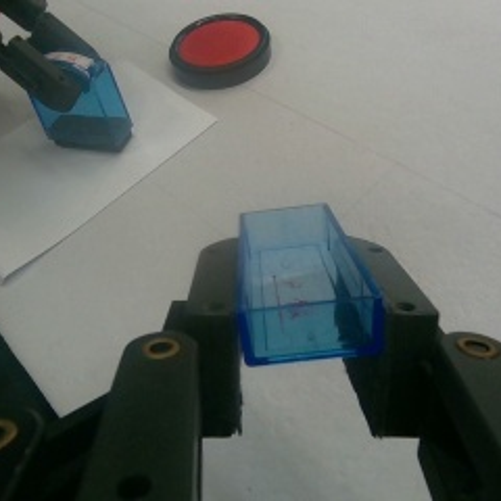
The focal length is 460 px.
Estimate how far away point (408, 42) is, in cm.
29.5
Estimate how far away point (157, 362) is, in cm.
6.9
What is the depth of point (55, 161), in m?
0.276
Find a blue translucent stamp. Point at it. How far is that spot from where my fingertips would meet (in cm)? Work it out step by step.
Where the fingertips would meet: at (285, 276), depth ≈ 11.2 cm
Blue translucent stamp: at (284, 320), depth ≈ 7.9 cm
Forward = object depth - fingertip depth = 7.9 - 11.2 = -3.3 cm
Right of the fingertips ≈ -0.3 cm
Down from the fingertips ≈ 0.6 cm
Straight-line distance = √(forward² + right² + down²) = √((-3.3)² + (-0.3)² + 0.6²) = 3.4 cm
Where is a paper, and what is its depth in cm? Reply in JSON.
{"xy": [28, 191], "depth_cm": 26.5}
